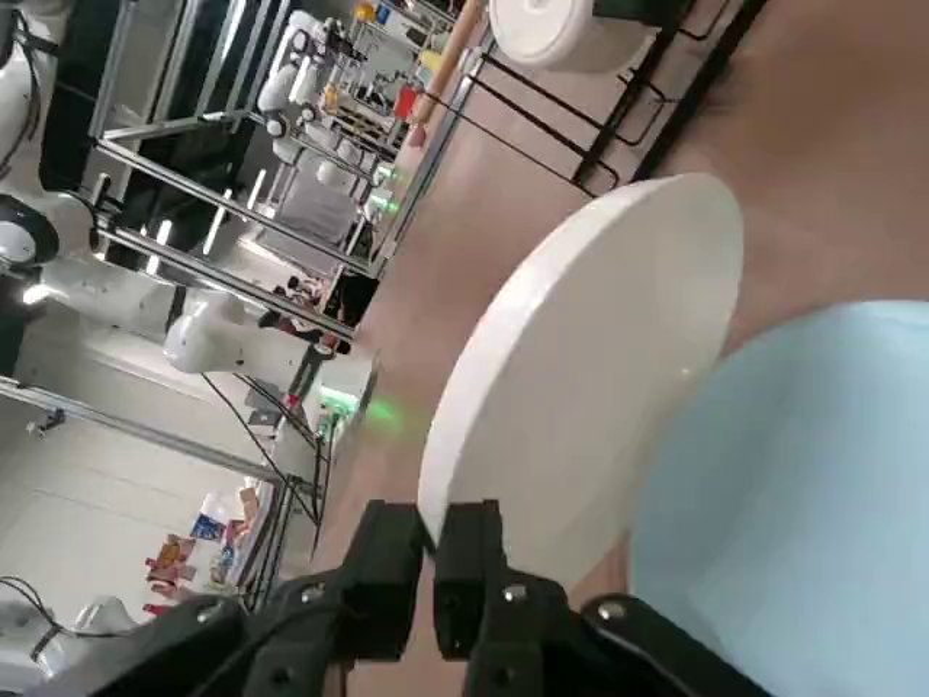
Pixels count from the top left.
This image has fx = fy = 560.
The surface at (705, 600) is 2 cm above the work surface.
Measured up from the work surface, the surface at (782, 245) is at 0 cm.
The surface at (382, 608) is 16 cm above the work surface.
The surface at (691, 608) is 2 cm above the work surface.
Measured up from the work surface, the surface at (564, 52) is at 11 cm.
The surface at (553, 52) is 12 cm above the work surface.
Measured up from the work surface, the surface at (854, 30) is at 0 cm.
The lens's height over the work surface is 20 cm.
